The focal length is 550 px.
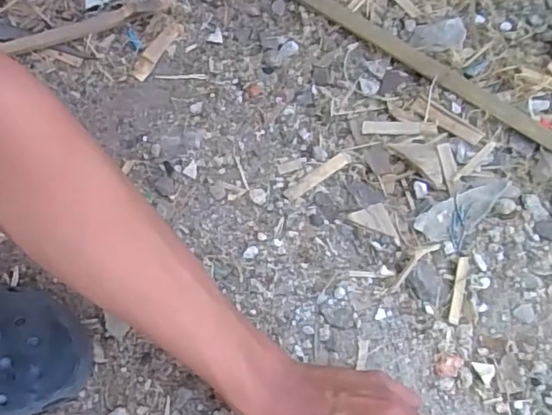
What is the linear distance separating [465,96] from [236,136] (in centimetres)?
23.2

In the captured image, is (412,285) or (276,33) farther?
(276,33)

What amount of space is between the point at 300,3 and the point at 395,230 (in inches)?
10.83

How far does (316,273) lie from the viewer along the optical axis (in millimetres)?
503

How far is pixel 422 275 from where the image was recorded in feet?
1.604

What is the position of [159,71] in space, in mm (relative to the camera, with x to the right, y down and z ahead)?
(-123, -143, 582)

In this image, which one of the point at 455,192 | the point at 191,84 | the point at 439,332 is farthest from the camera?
the point at 191,84

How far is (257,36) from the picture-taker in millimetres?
601

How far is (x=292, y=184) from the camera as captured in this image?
0.534 m

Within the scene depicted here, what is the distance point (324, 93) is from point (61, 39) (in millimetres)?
279

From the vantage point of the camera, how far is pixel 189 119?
55.6 centimetres

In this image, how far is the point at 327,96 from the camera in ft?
1.887

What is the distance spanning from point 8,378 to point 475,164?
0.442 metres

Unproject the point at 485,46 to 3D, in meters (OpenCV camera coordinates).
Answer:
(0.222, -0.170, 0.588)

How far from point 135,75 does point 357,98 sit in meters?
0.231

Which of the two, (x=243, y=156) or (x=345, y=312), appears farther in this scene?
(x=243, y=156)

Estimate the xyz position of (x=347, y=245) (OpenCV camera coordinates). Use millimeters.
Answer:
(67, 36, 517)

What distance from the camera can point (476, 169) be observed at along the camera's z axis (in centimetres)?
53.5

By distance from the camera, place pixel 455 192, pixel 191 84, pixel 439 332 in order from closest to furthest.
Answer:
pixel 439 332 < pixel 455 192 < pixel 191 84

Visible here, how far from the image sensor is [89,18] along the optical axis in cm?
58.2

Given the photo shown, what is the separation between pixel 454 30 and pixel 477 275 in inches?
10.39

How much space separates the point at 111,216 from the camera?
313 mm

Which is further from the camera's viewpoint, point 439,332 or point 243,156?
point 243,156
